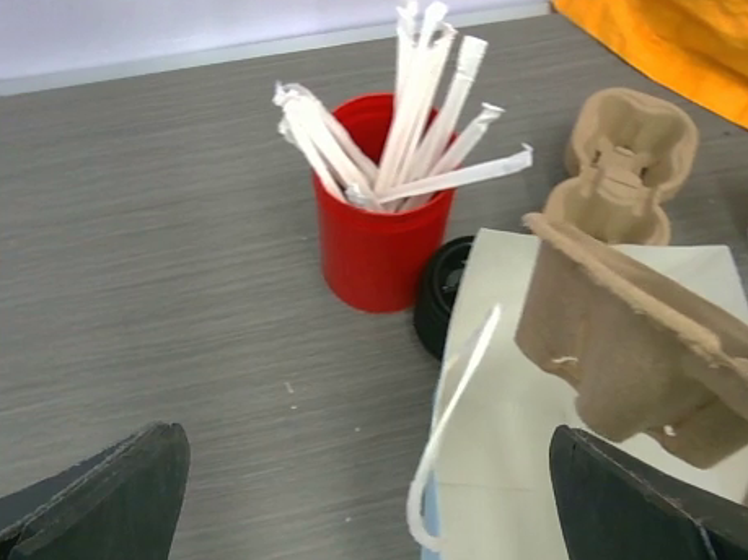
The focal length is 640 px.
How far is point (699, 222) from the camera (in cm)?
60.9
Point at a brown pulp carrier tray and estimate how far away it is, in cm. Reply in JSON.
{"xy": [641, 337], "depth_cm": 16.8}
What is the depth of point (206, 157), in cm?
62.0
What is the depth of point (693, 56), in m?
0.657
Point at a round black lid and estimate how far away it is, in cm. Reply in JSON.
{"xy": [439, 297], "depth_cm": 48.7}
